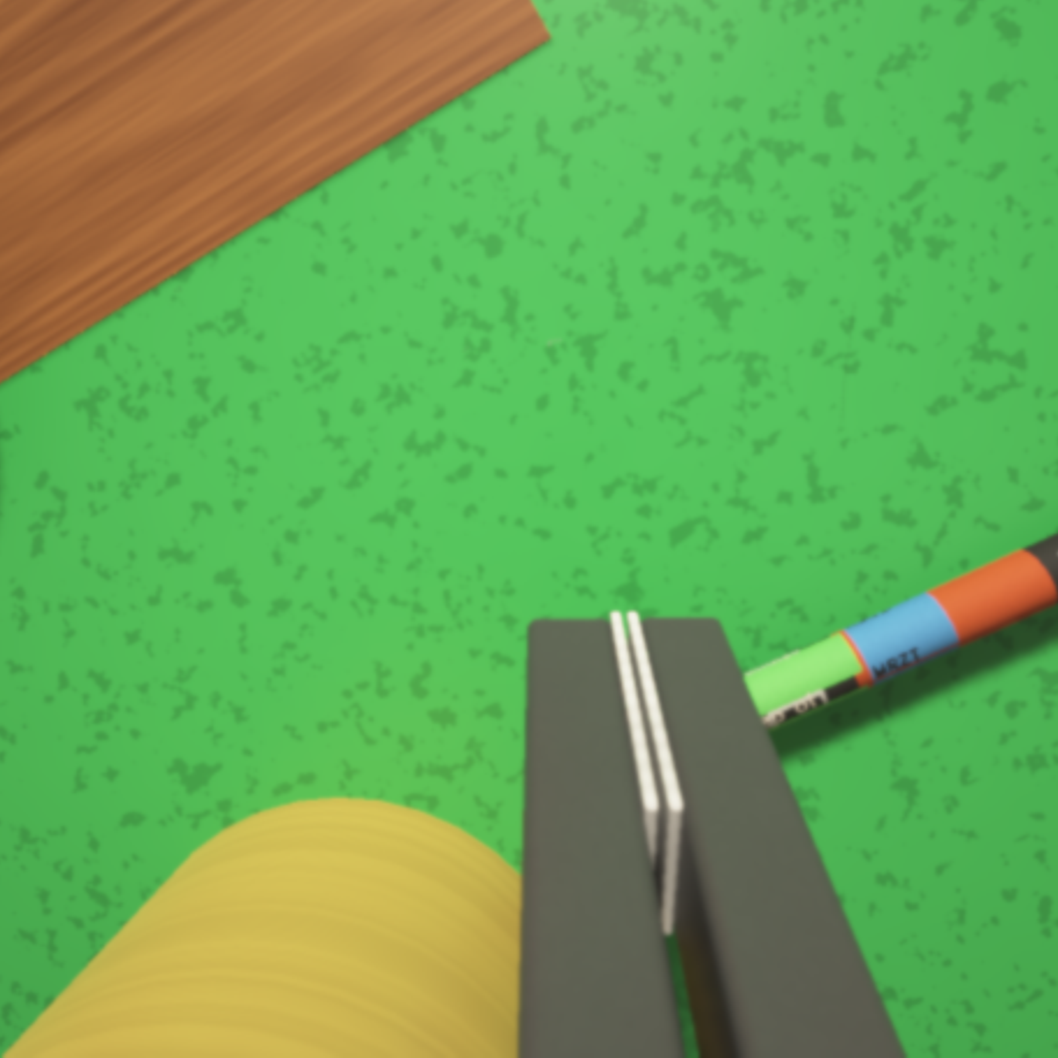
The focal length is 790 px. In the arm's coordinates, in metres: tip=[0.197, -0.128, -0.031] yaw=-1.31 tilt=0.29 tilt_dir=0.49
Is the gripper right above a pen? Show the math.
Pen: at (1024, 583)
Spot straight below the gripper: (615, 612)
Error right in the image ≈ 0.057 m
Error up in the image ≈ 0.007 m
Image right, in the arm's axes = (cos(yaw), sin(yaw)) = (cos(-1.31), sin(-1.31)) = (0.258, -0.966)
Image up, in the arm's axes = (-sin(yaw), cos(yaw)) = (0.966, 0.258)
Move = error right × image right + error up × image up = 0.057 × (0.258, -0.966) + 0.007 × (0.966, 0.258) = (0.021, -0.053) m
Goal = tip + move = (0.197, -0.128) + (0.021, -0.053) = (0.218, -0.181) m
Distance to move = √(0.021² + (-0.053)²) = 0.057 m
Lined up (within 0.02 m)? 0.057 ≥ 0.02, so no
